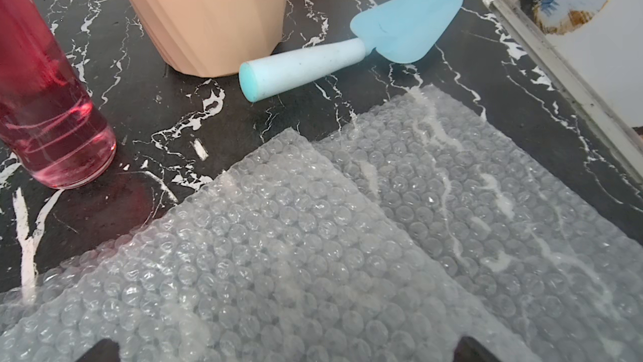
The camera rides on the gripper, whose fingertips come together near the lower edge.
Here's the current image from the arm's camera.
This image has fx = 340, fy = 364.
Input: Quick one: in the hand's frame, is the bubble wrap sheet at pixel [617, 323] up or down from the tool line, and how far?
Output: It's 1.6 in down in the gripper's frame.
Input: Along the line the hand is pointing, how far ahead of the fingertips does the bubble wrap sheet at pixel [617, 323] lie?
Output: Something like 1.7 in.
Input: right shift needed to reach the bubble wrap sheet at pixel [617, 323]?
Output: Yes
